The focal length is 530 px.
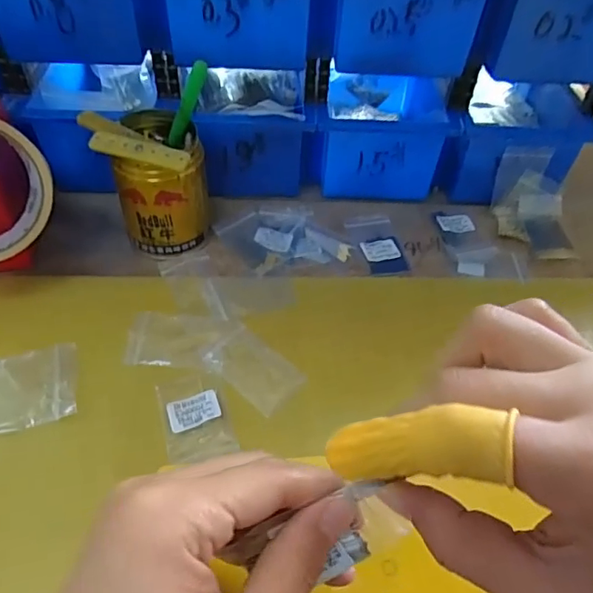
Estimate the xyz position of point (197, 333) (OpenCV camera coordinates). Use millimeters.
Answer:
(-66, 25, 350)

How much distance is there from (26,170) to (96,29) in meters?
0.106

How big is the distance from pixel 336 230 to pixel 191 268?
0.125 m

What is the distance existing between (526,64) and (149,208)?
287 millimetres

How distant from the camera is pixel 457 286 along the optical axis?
0.403 meters

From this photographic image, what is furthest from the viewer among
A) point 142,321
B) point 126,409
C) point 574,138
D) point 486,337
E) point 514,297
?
point 574,138

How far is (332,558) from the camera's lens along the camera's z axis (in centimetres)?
18.5

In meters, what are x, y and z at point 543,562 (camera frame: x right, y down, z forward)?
(0.070, 0.075, 0.149)

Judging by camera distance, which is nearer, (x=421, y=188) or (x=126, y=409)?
(x=126, y=409)

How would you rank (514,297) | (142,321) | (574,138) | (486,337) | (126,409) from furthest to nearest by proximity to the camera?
(574,138) → (514,297) → (142,321) → (126,409) → (486,337)

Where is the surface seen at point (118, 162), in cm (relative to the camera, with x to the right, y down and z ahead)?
(-11.8, -8.9, 34.9)

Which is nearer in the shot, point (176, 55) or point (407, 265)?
point (176, 55)

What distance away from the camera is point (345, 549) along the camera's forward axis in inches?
7.31

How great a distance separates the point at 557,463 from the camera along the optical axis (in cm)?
12.9

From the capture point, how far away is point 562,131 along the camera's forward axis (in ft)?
1.459

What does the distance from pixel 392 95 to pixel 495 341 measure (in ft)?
1.449

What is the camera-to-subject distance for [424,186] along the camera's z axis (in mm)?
453

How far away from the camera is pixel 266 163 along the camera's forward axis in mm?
437

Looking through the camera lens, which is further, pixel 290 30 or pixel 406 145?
pixel 406 145

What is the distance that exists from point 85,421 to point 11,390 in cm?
5.5

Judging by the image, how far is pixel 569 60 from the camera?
0.378m

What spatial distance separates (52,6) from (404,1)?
8.97 inches

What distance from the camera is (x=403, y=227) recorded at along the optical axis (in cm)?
44.3
